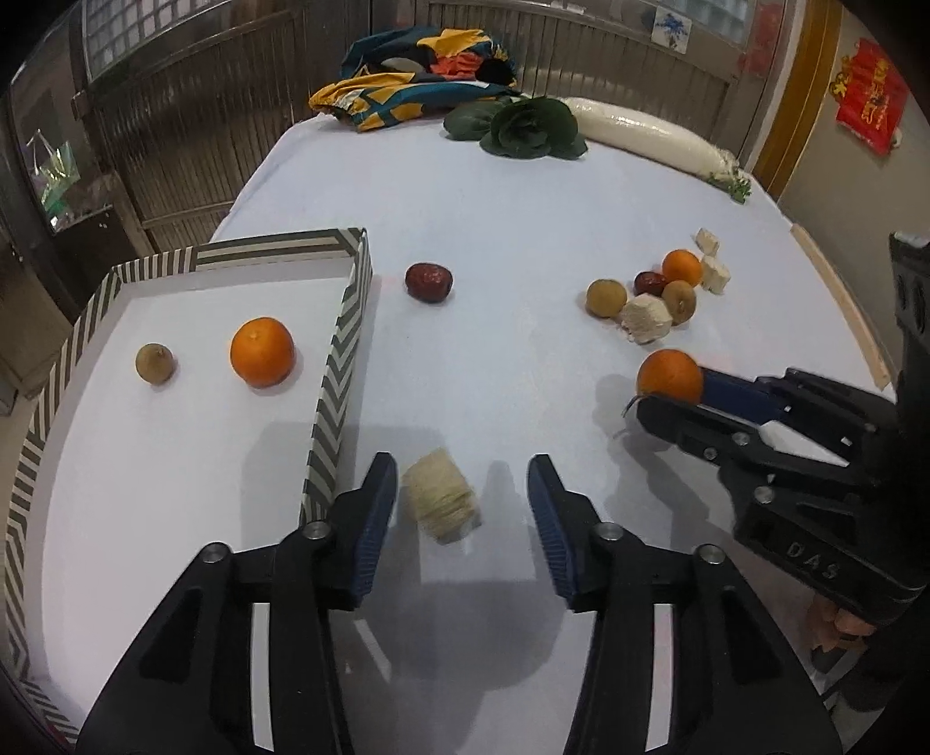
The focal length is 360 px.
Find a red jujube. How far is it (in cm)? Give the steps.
Location: (429, 281)
Edge pixels: (424, 302), (432, 263)
Apparent size = sqrt((432 - 424)^2 + (302 - 263)^2) = 40 px
Real size ≈ 2.3 cm
Depth = focal length * real size / apparent size = 360 * 2.3 / 40 = 20.7 cm
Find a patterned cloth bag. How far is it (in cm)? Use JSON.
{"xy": [406, 82], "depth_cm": 35.5}
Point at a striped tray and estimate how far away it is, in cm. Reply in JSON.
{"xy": [336, 371], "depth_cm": 13.9}
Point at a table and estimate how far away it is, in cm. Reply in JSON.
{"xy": [500, 192], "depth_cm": 28.4}
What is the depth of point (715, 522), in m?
0.138
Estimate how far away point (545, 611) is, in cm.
11.8
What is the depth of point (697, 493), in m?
0.147
